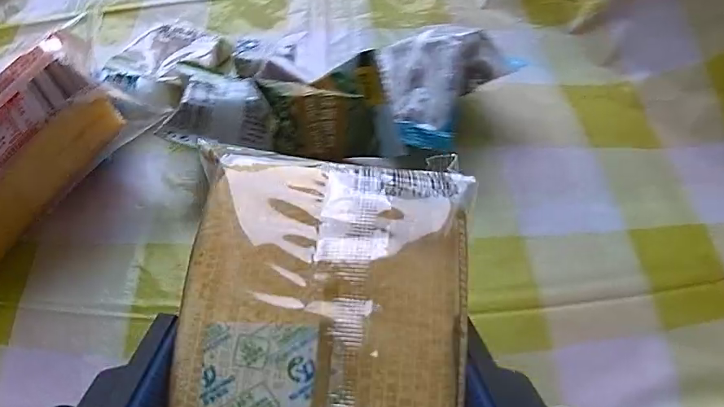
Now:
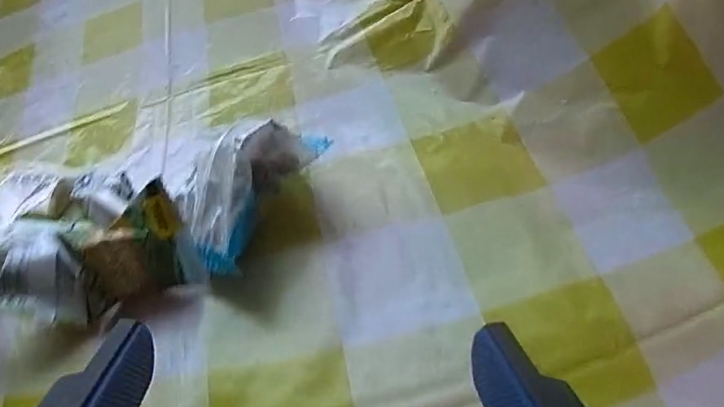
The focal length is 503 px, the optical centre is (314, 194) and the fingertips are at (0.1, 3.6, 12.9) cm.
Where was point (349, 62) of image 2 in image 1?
[500, 7]
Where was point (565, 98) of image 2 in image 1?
[681, 86]
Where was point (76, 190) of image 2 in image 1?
[240, 52]
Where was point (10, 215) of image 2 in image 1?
[167, 60]
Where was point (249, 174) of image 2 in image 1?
[460, 69]
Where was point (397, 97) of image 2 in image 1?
[545, 47]
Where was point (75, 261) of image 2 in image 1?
[274, 109]
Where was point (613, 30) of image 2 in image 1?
out of view
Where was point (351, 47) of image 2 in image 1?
out of view
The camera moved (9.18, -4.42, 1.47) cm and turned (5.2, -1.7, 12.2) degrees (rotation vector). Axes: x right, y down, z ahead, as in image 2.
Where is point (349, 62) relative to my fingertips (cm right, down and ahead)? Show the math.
Match in image 1: (500, 7)
Lens distortion: too large to triangulate
Depth by eye ~ 31.6 cm
Right of the camera ~ 2.3 cm
Down from the camera ~ -8.5 cm
From the fingertips = (right, down, depth) - fingertips = (2.3, -8.5, 31.6) - (0.1, 3.6, 12.9) = (2.2, -12.1, 18.7) cm
Between the fingers? no
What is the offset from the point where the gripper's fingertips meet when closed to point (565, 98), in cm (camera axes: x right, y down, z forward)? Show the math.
Match in image 1: (681, 86)
Lens distortion: too large to triangulate
Depth by eye ~ 24.0 cm
Right of the camera ~ 13.3 cm
Down from the camera ~ -5.1 cm
From the fingertips = (right, down, depth) - fingertips = (13.3, -5.1, 24.0) - (0.1, 3.6, 12.9) = (13.2, -8.7, 11.1) cm
Between the fingers? no
